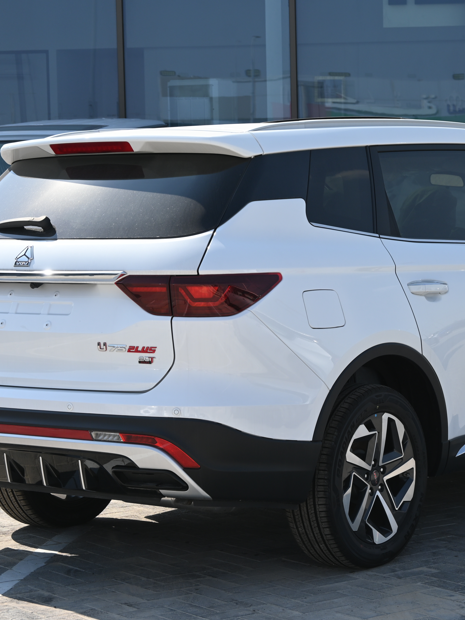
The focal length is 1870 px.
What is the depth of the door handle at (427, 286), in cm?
732.2
